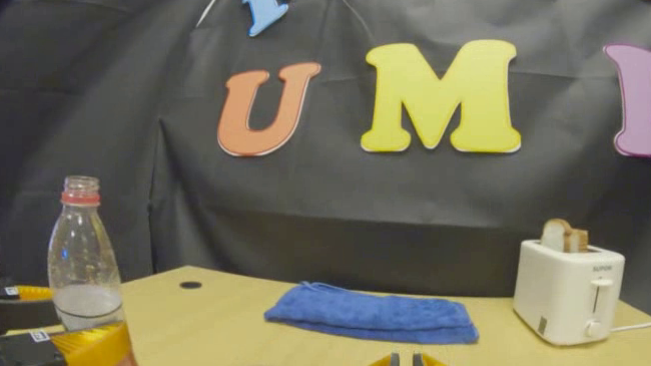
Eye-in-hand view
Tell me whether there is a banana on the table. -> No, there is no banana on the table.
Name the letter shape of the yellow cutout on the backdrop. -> The letter M
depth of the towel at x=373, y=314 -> The camera is 49.5 cm from the towel at x=373, y=314.
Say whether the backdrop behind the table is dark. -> Yes, it is dark.
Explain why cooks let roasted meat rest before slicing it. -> Resting helps the meat keep more of its juices when it is cut.
